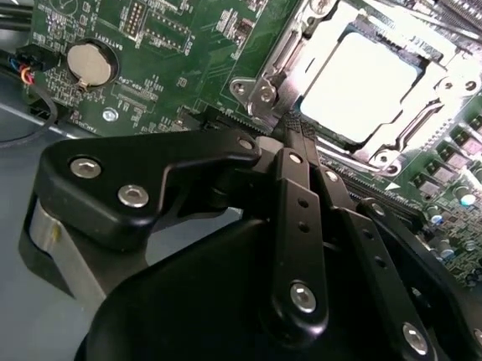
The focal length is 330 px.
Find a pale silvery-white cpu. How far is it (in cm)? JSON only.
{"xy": [360, 85], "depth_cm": 15.0}
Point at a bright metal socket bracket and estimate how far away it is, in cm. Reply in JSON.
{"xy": [277, 69], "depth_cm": 14.9}
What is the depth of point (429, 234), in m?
0.190
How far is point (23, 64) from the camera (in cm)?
14.2
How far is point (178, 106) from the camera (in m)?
0.169
